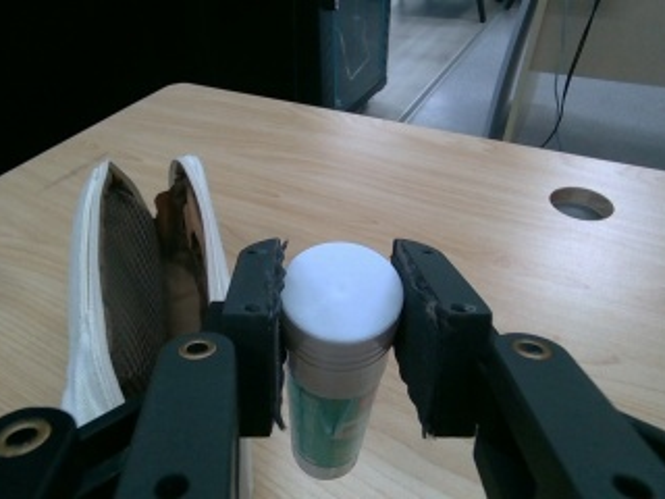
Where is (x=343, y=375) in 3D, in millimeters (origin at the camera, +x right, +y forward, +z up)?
(2, 92, -25)

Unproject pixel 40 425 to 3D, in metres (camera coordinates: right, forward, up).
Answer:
(-0.037, 0.055, -0.023)

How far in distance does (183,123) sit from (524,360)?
556mm

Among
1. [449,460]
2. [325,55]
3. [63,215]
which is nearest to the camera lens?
[449,460]

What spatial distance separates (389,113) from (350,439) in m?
1.921

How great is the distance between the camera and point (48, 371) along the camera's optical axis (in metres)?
0.284

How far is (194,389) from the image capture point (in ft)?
0.195

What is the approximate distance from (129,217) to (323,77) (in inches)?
51.37

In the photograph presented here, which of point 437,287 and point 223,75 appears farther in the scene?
point 223,75

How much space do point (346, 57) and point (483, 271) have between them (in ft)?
4.947

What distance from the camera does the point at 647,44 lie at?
49.63 inches

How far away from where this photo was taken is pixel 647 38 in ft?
4.108

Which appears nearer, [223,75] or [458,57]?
[223,75]

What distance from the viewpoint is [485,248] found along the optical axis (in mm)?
366

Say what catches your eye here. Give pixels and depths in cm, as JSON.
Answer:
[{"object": "glue stick", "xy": [339, 364], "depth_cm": 8.9}, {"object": "case", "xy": [138, 281], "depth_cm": 25.9}]

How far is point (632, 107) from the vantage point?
1.870 metres

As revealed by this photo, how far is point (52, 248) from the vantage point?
377mm

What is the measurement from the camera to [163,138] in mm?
525
